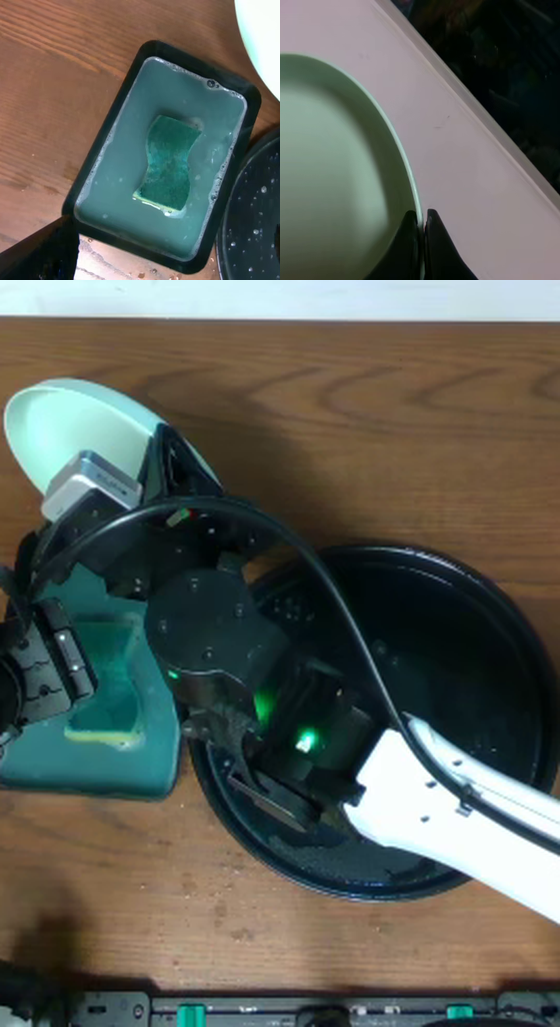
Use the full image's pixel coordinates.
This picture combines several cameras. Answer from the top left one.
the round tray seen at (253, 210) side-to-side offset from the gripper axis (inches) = right by 4.4
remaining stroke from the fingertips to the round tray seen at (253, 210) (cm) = 21.6
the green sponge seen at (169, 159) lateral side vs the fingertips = left
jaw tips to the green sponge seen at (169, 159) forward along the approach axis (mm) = 222
